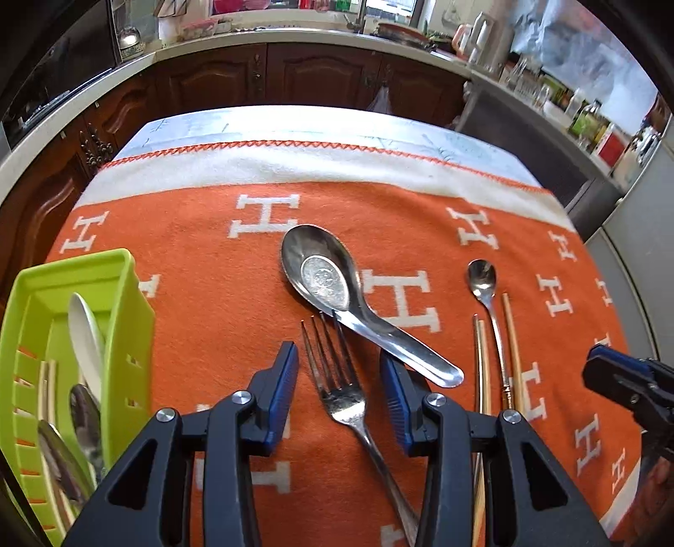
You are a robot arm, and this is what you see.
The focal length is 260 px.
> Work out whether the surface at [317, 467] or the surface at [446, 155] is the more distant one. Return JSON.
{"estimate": "surface at [446, 155]"}
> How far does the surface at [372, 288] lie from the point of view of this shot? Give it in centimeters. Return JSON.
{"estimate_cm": 15.5}
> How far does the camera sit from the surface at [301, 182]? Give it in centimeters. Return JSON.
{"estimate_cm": 19.9}
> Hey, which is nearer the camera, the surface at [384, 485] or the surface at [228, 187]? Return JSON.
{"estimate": "surface at [384, 485]"}
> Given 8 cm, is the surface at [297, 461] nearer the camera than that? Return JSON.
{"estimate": false}
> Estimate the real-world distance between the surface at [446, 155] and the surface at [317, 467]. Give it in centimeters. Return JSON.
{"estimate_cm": 35.5}
